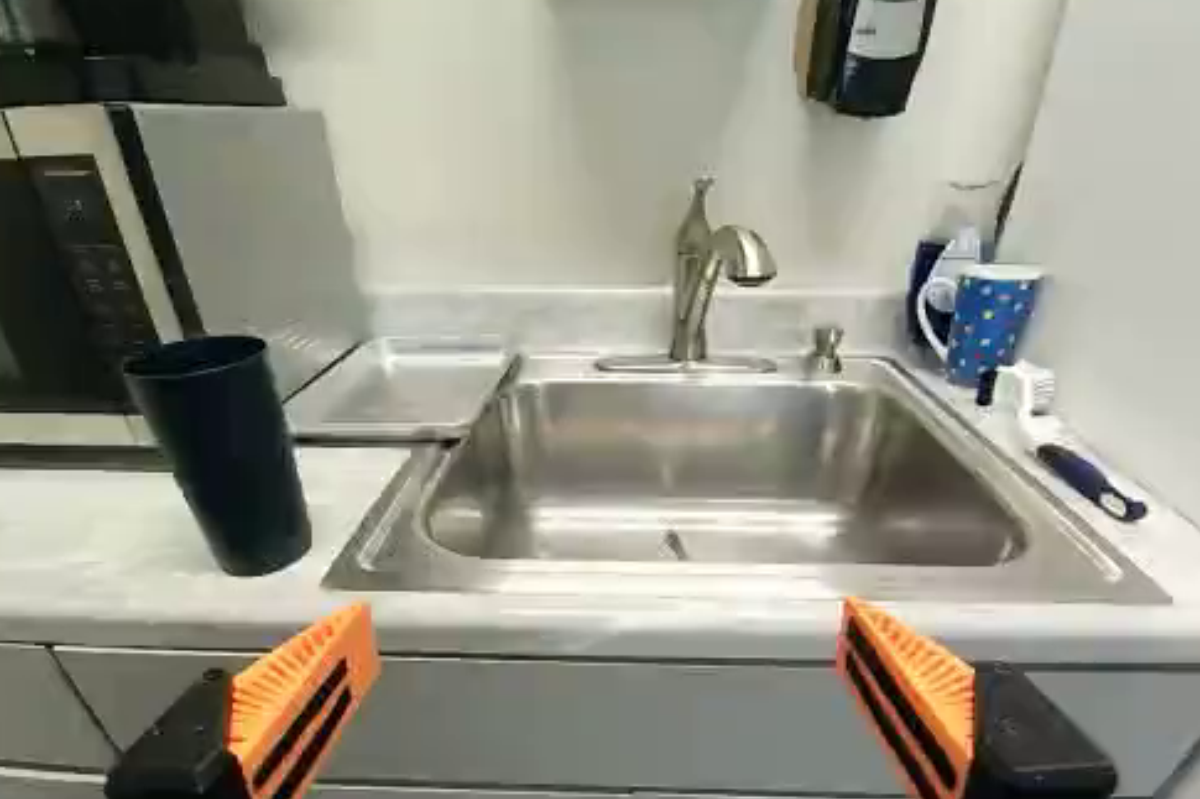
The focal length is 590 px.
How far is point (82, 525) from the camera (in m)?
0.527
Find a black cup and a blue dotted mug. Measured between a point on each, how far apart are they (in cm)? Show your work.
Black cup: pixel (209, 397), depth ≈ 38.4 cm
Blue dotted mug: pixel (993, 295), depth ≈ 70.1 cm
Gap in the image plane ≈ 74.5 cm
Depth gap = 70.1 - 38.4 = 31.7 cm
Total distance = √(gap in the image plane² + depth gap²) = √(74.5² + 31.7²) = 81.0 cm
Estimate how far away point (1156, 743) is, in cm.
45.9
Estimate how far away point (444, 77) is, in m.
0.777
